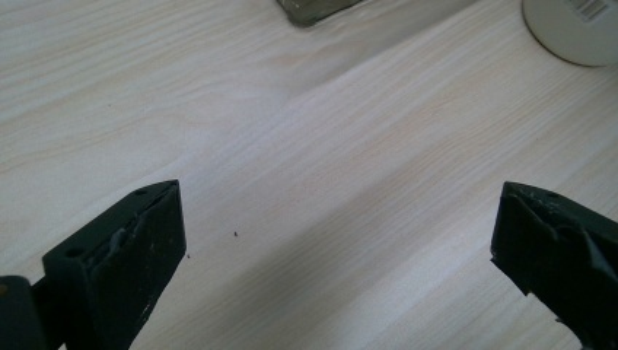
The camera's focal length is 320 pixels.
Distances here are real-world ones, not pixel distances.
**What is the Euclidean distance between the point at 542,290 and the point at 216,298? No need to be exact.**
120 mm

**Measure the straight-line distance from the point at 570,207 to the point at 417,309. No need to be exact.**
94 mm

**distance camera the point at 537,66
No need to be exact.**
202 mm

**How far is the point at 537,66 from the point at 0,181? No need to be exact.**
304 mm

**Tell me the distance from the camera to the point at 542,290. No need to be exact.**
73 mm

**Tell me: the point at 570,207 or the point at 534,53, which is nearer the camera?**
the point at 570,207

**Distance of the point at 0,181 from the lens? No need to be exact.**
146 mm

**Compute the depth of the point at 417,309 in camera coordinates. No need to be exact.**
148 mm

